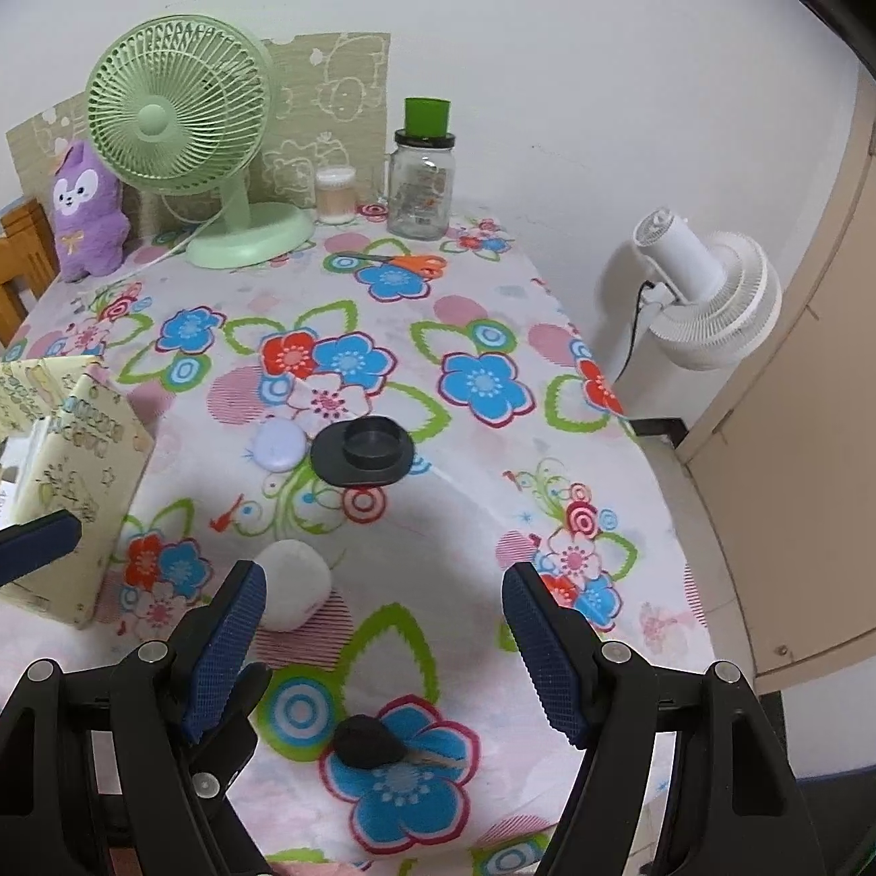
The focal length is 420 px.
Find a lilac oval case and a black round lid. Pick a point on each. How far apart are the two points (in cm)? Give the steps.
Lilac oval case: pixel (279, 445), depth: about 28.1 cm
Black round lid: pixel (363, 449), depth: about 27.5 cm
Difference in the image plane: about 5.9 cm
Depth difference = 28.1 - 27.5 = 0.6 cm
Straight-line distance = sqrt(difference in the image plane^2 + depth difference^2) = sqrt(5.9^2 + 0.6^2) = 5.9 cm
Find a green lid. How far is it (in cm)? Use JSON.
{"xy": [426, 118], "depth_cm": 34.1}
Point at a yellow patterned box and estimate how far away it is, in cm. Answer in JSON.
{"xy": [70, 432], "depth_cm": 18.8}
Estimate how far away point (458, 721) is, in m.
0.192
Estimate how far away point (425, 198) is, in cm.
41.9
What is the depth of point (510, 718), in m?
0.191
